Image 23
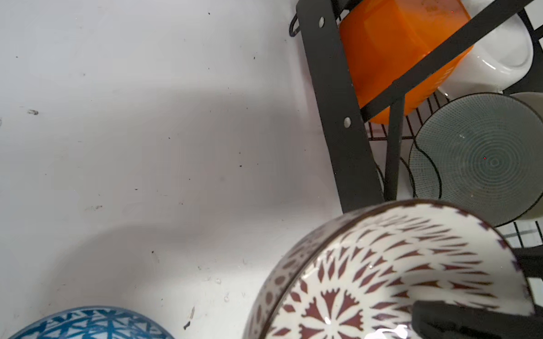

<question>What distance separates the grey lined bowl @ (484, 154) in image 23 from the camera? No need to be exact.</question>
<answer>Approx. 12in.</answer>
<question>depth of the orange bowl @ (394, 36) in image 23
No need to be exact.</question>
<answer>Approx. 11in.</answer>
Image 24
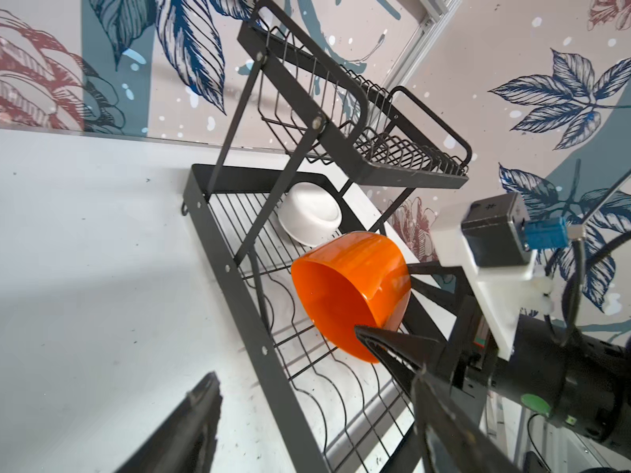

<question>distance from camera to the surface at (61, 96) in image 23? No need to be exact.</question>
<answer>Approx. 10in.</answer>
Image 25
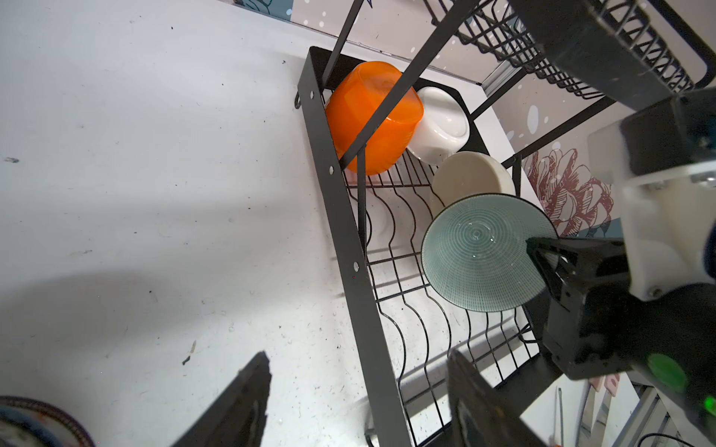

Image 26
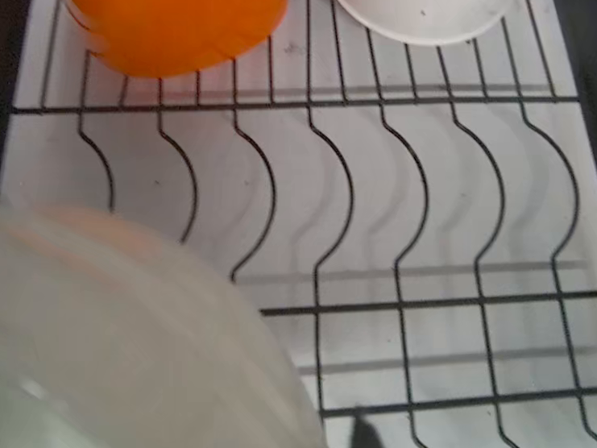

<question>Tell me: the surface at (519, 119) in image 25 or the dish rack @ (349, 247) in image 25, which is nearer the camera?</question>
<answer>The dish rack @ (349, 247) in image 25.</answer>
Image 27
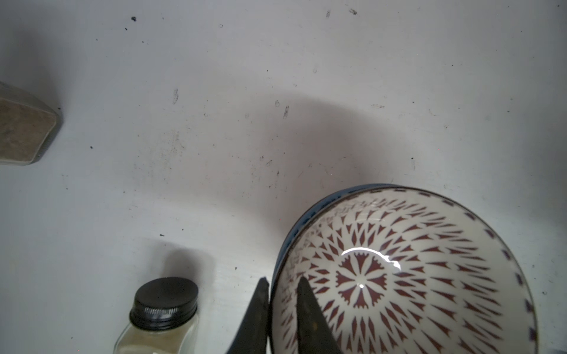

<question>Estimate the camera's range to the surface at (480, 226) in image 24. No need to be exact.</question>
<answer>Approx. 6in.</answer>
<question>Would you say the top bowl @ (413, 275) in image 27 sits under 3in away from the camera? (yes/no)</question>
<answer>No.</answer>
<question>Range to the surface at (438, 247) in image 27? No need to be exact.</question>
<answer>Approx. 4in.</answer>
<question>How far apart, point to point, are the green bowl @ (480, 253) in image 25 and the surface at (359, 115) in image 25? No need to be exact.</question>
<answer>Approx. 7in.</answer>
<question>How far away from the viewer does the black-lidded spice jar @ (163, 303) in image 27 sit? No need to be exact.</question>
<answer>Approx. 5in.</answer>
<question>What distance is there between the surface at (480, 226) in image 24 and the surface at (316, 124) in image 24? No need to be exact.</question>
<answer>Approx. 5in.</answer>
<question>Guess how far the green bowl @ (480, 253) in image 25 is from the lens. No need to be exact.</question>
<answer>Approx. 10in.</answer>
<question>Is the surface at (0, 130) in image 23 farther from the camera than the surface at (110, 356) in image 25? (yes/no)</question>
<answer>Yes.</answer>
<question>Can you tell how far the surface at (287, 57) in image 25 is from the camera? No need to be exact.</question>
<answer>Approx. 15in.</answer>
